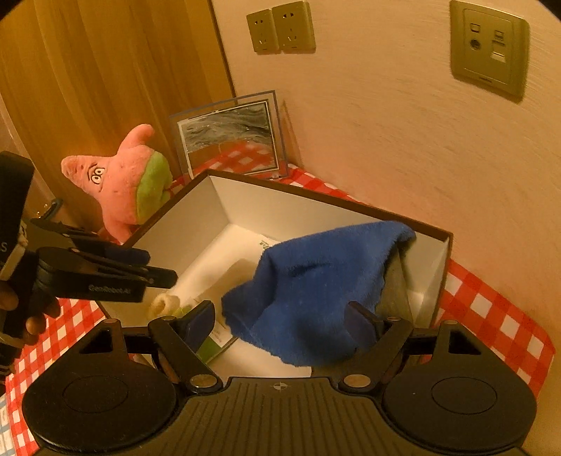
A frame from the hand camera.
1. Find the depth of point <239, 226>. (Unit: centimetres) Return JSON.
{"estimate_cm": 43.9}
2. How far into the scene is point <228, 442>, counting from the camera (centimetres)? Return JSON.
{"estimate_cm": 3.7}
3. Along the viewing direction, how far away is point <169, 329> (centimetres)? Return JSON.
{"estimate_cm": 8.4}
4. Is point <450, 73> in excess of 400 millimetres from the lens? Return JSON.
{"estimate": false}
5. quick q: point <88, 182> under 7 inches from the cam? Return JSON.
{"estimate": false}
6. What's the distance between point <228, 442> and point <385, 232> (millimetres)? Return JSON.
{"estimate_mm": 217}
